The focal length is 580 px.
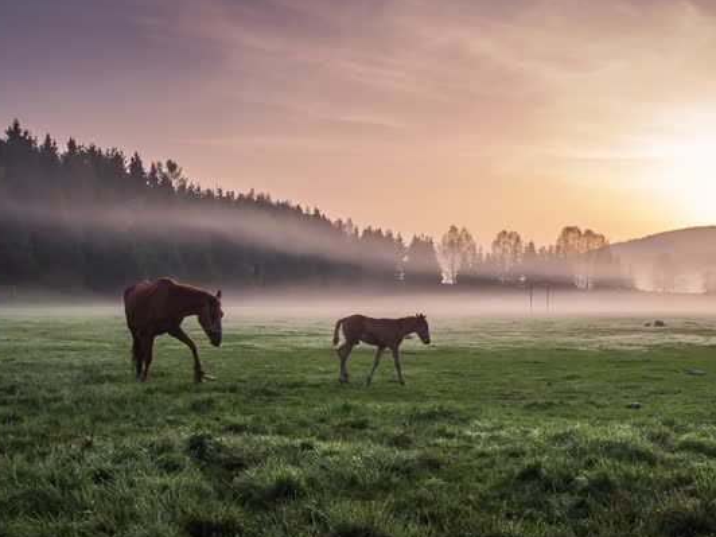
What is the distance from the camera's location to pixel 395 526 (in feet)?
20.9

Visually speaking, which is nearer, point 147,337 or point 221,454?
point 221,454

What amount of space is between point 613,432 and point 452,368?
17831 mm

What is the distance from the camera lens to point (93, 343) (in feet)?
131

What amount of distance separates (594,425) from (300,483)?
7.92 metres

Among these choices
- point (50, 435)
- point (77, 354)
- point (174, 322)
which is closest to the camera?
point (50, 435)

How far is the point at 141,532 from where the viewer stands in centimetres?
637

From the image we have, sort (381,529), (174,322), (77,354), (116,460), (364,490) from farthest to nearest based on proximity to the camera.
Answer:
(77,354)
(174,322)
(116,460)
(364,490)
(381,529)

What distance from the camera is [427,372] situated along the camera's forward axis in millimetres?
27324

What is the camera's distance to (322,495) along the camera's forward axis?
7.64 metres

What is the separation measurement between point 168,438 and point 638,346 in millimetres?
41073

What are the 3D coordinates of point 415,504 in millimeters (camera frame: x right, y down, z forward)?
(739, 2937, 7310)

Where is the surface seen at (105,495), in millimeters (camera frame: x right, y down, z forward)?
(-3080, 2823, 7768)

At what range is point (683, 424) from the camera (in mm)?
12951

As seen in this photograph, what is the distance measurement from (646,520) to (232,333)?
51.5m

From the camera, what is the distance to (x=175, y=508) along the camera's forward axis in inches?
279

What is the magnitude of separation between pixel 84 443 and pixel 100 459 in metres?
1.65

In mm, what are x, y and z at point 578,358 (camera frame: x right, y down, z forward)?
(13563, 5573, 34577)

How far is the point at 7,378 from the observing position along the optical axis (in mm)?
21214

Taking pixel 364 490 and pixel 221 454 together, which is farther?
pixel 221 454

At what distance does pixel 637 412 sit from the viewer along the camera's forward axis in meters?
15.7

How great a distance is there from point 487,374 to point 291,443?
1751 centimetres

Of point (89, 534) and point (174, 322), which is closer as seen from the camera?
point (89, 534)
